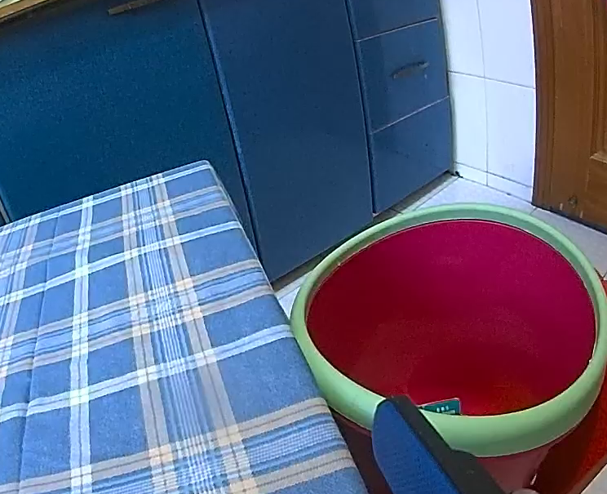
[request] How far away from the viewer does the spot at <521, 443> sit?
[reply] 255 mm.
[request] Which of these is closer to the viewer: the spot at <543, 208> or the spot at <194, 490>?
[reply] The spot at <194, 490>.
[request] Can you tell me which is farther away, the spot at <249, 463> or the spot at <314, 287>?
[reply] The spot at <314, 287>.
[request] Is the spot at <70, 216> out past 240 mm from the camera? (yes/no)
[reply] Yes.
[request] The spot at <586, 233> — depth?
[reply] 1241 mm.
